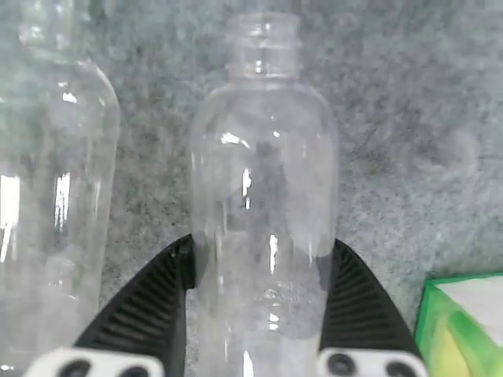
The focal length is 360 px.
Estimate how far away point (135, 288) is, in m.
0.100
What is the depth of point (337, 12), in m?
0.131
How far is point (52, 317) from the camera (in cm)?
14.8
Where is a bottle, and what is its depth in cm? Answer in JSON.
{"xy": [264, 147], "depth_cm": 12.7}
